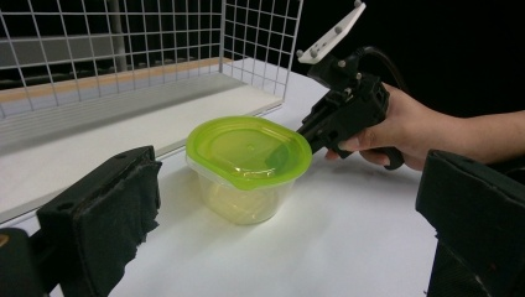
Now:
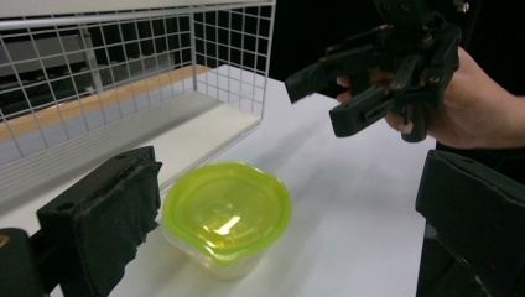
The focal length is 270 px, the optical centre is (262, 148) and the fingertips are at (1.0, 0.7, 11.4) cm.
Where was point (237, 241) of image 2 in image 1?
[257, 175]
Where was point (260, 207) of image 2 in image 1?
[281, 154]
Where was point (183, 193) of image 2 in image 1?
[208, 135]
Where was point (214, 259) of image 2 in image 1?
[234, 185]
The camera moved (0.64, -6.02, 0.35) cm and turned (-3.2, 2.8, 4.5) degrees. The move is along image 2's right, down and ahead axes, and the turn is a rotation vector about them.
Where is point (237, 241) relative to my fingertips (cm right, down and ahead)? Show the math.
Same point in image 1: (257, 175)
Lens distortion: small
Corrected for the turn = (257, 175) rotated by (3.2, -2.8, -4.5) degrees = (245, 161)
Disparity in y = 161 − 241 = -80 px
Pixels from centre = 161 − 148 = 13 px
Depth = (focal length × move down − pixels from centre × move ahead) ÷ disparity = (270 × (-6.02) − 13 × 0.35) ÷ (-80) = (-1625.4 − 4.55) ÷ (-80) = -1629.95 ÷ (-80) = 20.4 cm
Right of the camera = (x − centre x) × depth ÷ focal length = (237 − 262) × 20.4 ÷ 270 = -1.9 cm
Down from the camera = (y − centre y) × depth ÷ focal length = (241 − 148) × 20.4 ÷ 270 = 7.0 cm
From the fingertips = (right, down, depth) − fingertips = (-1.9, 7.0, 20.4) − (1.0, 0.7, 11.4) = (-2.9, 6.3, 9.0) cm
Between the fingers? no
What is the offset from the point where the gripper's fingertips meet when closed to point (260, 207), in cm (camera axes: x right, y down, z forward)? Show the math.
Same point in image 1: (281, 154)
Lens distortion: small
Corrected for the turn = (281, 154) rotated by (3.2, -2.8, -4.5) degrees = (268, 138)
Disparity in y = 138 − 207 = -69 px
Pixels from centre = 138 − 148 = -10 px
Depth = (focal length × move down − pixels from centre × move ahead) ÷ disparity = (270 × (-6.02) − (-10) × 0.35) ÷ (-69) = (-1625.4 − (-3.5)) ÷ (-69) = -1621.9 ÷ (-69) = 23.5 cm
Right of the camera = (x − centre x) × depth ÷ focal length = (260 − 262) × 23.5 ÷ 270 = -0.2 cm
Down from the camera = (y − centre y) × depth ÷ focal length = (207 − 148) × 23.5 ÷ 270 = 5.1 cm
From the fingertips = (right, down, depth) − fingertips = (-0.2, 5.1, 23.5) − (1.0, 0.7, 11.4) = (-1.2, 4.4, 12.1) cm
Between the fingers? no
